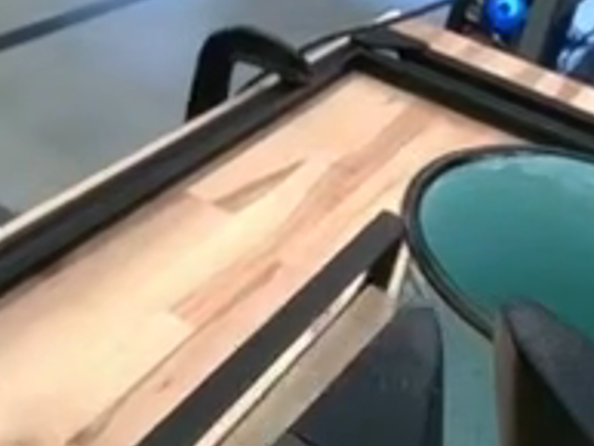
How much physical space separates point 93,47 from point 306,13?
33.84 inches

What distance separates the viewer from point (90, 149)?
238.2cm

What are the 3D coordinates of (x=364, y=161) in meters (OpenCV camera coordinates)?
(0.055, -0.049, 0.787)

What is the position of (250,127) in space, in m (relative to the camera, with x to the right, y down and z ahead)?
(-0.035, -0.075, 0.780)

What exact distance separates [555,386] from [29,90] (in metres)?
2.60

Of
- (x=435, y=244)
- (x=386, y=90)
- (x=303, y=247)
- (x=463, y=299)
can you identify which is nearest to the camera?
(x=463, y=299)

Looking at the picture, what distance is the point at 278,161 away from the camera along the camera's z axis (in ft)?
2.48

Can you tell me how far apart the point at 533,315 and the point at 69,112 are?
2504 mm

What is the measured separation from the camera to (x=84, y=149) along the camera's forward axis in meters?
2.38

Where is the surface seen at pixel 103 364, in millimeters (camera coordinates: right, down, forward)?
(-100, 73, 534)

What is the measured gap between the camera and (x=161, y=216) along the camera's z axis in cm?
66.0

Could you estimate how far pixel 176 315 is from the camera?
581mm

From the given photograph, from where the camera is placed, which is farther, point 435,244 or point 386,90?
point 386,90

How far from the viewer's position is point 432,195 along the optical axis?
0.26m

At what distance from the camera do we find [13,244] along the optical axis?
584 mm

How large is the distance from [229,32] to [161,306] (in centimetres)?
33.2

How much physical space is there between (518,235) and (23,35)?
2.71m

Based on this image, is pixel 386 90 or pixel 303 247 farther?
pixel 386 90

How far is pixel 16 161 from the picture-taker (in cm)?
228.0

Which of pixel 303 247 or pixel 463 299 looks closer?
pixel 463 299

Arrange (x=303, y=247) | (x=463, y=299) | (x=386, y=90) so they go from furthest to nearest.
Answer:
1. (x=386, y=90)
2. (x=303, y=247)
3. (x=463, y=299)

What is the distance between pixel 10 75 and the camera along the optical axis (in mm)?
2610

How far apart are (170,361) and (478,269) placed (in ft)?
0.99
